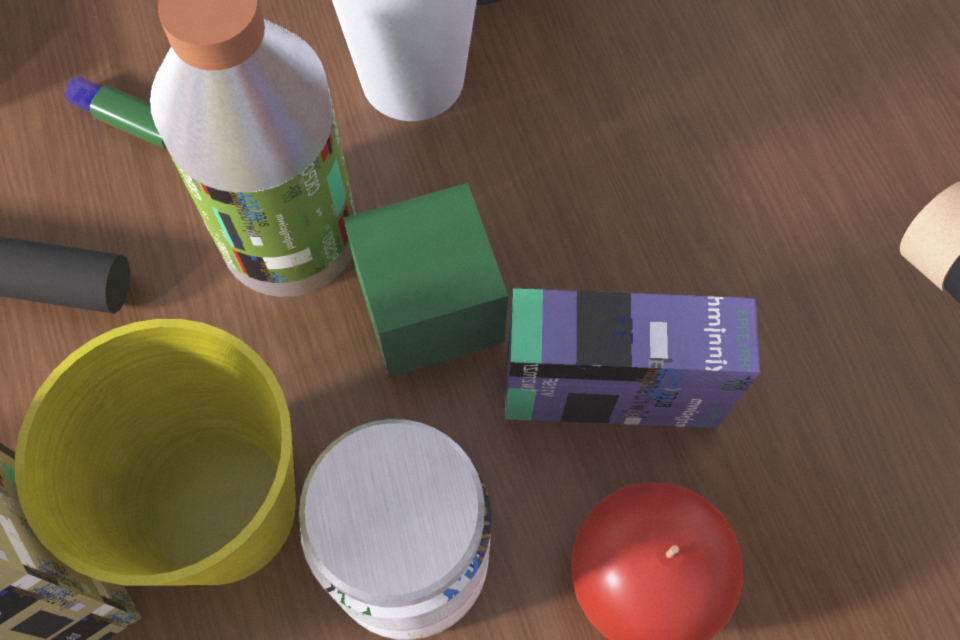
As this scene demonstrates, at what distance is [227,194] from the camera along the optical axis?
372mm

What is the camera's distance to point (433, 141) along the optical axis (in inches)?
19.09

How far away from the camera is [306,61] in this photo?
0.360 metres

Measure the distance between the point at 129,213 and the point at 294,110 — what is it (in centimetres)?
15.2

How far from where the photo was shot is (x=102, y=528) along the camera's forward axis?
1.217ft

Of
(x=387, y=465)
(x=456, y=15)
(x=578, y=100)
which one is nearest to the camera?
(x=387, y=465)

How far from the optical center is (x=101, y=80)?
0.496 m

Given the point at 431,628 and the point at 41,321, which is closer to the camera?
the point at 431,628

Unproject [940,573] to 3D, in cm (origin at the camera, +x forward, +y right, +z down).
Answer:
(41.4, 18.0, 9.9)

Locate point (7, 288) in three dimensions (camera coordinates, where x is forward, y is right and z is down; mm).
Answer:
(436, -194, -13)

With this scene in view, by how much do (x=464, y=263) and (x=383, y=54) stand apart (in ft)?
0.320

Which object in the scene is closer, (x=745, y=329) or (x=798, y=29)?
(x=745, y=329)

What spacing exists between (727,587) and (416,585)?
11.6 cm

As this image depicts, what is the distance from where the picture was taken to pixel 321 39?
1.657 ft

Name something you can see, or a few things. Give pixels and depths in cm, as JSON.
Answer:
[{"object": "plug", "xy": [115, 108], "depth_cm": 47.5}, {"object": "bottle", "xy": [255, 143], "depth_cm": 35.0}]

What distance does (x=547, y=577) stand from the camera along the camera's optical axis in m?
0.413

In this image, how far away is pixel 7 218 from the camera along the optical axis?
46.9 centimetres

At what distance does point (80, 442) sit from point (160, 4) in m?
0.151
